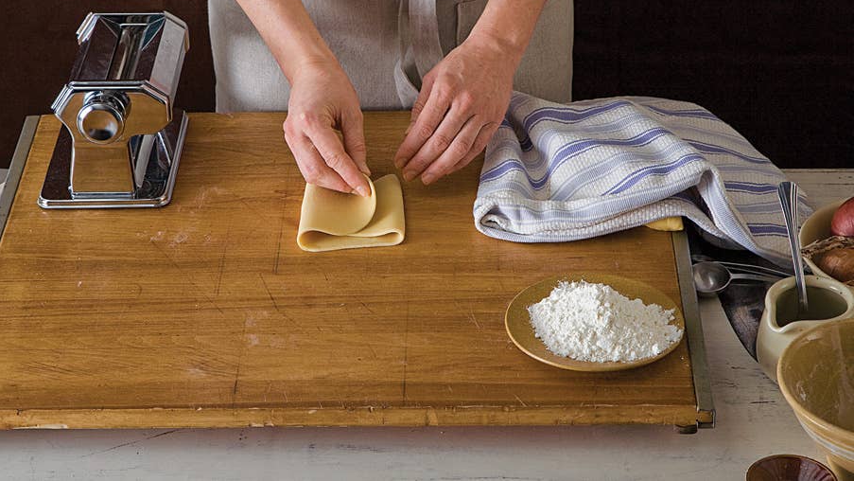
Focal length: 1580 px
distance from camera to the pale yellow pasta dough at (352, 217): 5.8 feet
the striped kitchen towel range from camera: 5.7 feet
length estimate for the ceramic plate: 0.6 feet
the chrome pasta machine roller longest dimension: 0.7 feet
